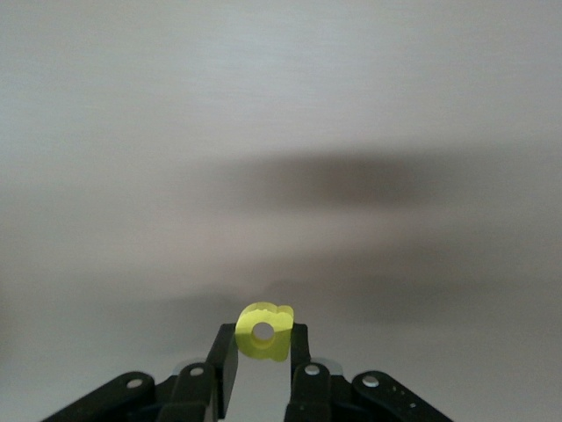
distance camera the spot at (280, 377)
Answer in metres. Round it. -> ~0.21m.
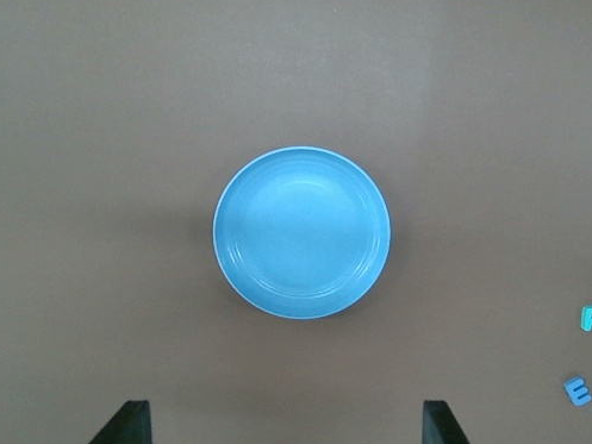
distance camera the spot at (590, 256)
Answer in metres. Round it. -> ~0.54m.
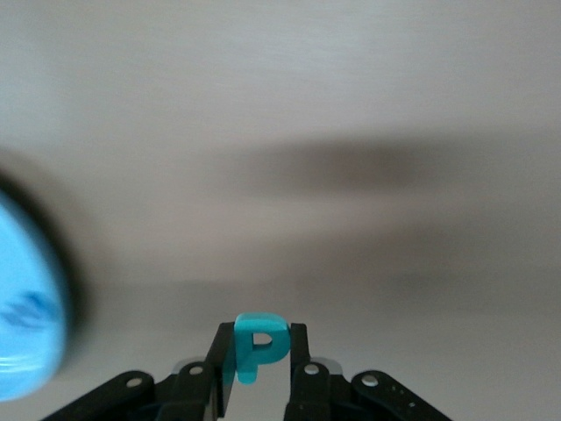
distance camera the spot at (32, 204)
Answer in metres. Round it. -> ~0.23m.
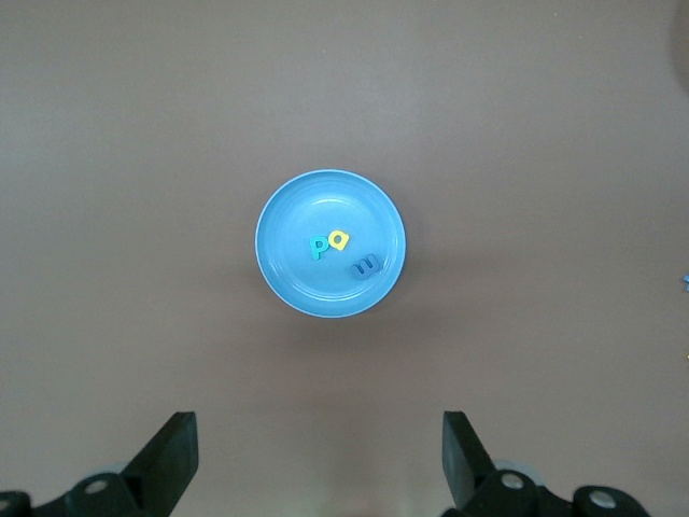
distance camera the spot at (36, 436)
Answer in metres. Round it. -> ~0.65m.
